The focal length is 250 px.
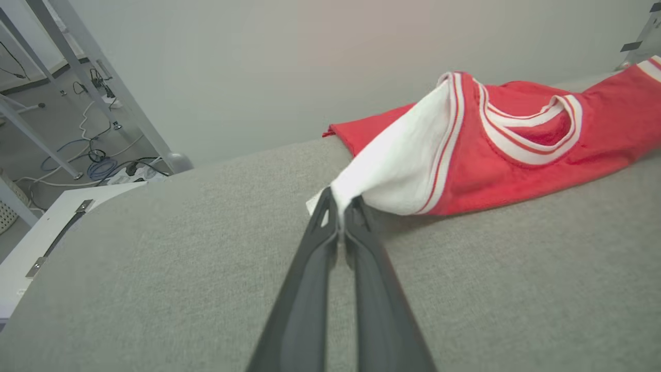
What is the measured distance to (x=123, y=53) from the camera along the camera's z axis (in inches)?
16.18

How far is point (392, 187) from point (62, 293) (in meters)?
0.315

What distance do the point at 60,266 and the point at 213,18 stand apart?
0.395 meters

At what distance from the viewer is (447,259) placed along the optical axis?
0.186m

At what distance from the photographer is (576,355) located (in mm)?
136

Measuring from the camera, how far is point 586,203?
20.2 cm

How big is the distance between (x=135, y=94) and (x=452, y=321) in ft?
1.943

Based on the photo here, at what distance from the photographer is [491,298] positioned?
6.42 inches

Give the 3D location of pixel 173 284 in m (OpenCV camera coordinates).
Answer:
(-0.130, 0.090, 0.204)

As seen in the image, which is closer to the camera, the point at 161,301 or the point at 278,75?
the point at 161,301

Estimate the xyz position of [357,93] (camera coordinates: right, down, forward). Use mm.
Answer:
(58, -179, 541)

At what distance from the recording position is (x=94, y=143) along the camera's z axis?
1.190 meters

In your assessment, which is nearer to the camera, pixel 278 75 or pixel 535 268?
pixel 535 268

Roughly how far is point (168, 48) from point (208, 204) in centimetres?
32.4

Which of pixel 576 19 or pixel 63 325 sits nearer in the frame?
pixel 63 325

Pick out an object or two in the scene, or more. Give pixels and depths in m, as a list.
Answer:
- plain wall (310, 62): 0.479 m
- garment (516, 155): 0.216 m

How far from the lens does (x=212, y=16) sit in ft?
1.314

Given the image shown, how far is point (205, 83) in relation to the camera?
470 mm
